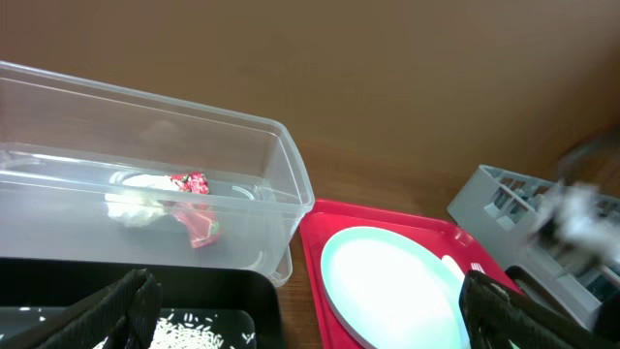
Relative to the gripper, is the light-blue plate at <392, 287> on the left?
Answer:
No.
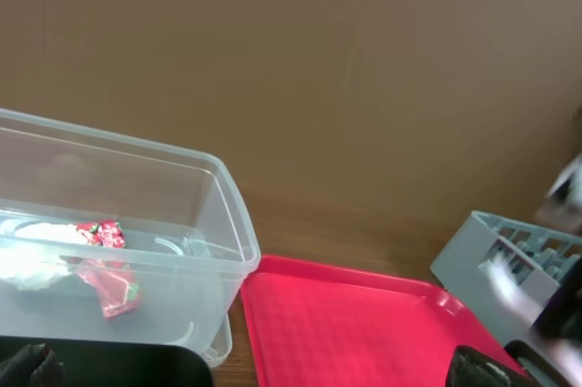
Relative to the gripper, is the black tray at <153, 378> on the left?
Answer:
Yes.
